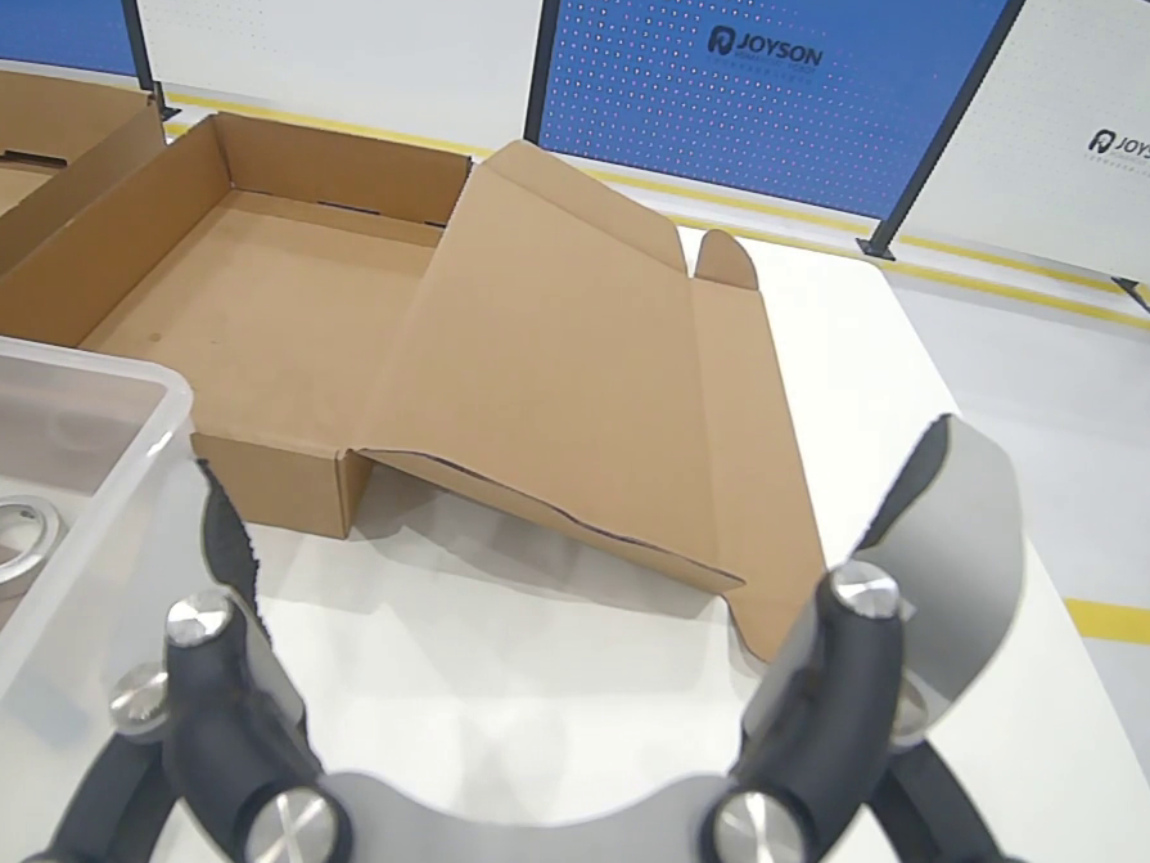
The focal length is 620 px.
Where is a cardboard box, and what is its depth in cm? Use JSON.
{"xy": [536, 359], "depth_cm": 36.0}
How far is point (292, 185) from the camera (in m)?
0.514
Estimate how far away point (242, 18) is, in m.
2.149
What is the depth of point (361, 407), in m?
0.375
